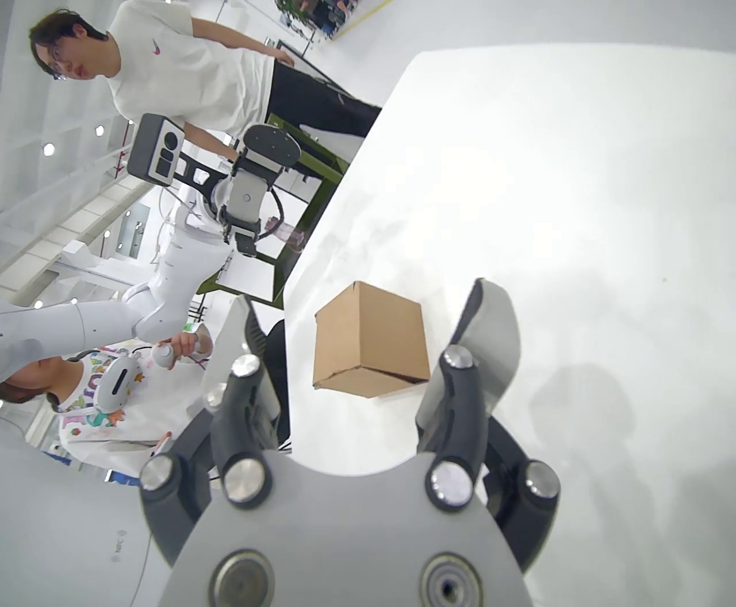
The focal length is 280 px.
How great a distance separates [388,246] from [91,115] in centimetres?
625.5

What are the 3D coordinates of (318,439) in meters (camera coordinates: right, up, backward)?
(-0.065, -0.221, -0.375)

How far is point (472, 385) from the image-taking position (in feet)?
0.248

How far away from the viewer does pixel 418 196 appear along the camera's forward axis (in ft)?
1.148

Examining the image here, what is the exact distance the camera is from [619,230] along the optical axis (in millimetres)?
161

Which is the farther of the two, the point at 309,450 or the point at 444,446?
the point at 309,450

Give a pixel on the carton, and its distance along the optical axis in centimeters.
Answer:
(368, 338), 23.2 centimeters

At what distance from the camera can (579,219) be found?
18.3 cm

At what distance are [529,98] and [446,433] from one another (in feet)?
1.013

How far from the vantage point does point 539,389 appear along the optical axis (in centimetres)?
17.2

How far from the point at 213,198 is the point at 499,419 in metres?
0.398

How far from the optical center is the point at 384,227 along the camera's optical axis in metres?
0.397

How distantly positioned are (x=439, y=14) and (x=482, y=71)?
184.4 cm

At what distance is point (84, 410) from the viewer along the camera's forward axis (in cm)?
66.3

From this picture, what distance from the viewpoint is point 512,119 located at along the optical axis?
0.259 m

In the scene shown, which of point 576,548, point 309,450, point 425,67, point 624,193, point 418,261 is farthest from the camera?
point 425,67

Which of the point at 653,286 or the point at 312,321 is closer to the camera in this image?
the point at 653,286

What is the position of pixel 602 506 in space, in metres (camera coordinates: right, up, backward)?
(0.124, -0.118, -0.125)
